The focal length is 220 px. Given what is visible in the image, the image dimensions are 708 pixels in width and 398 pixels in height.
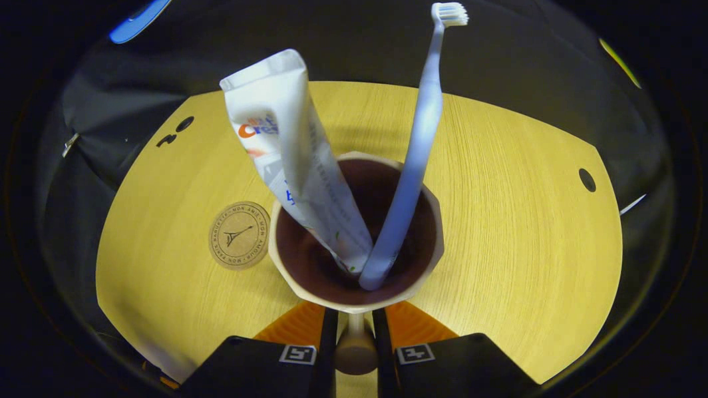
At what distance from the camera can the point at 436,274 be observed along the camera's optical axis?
7.43 inches

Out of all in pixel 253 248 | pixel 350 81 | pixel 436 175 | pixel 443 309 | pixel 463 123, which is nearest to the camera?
pixel 443 309

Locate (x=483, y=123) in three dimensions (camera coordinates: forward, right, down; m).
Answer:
(0.283, 0.211, -0.138)

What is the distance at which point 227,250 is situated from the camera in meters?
0.215

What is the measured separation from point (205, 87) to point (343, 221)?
1.904 feet

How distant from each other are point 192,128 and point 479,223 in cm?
54.9

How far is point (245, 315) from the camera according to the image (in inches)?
7.02

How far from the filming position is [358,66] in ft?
0.990

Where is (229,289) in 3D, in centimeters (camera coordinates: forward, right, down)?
(19.3, -14.1, 11.7)

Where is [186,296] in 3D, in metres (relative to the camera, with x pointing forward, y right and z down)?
(0.186, -0.216, 0.144)

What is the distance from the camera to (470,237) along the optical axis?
0.662ft

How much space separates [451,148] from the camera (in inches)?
10.28

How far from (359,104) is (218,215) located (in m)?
0.284

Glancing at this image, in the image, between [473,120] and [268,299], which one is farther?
[473,120]

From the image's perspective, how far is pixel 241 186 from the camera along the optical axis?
0.846ft

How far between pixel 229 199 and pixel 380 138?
0.222 meters

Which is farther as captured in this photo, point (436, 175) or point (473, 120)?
point (473, 120)

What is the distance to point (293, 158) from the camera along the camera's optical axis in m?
0.060

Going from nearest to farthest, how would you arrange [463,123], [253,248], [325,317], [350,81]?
[325,317] → [253,248] → [463,123] → [350,81]

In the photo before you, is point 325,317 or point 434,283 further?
point 434,283

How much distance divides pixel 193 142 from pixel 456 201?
45.8cm

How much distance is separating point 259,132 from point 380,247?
0.074 m

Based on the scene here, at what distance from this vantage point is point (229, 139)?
12.11 inches
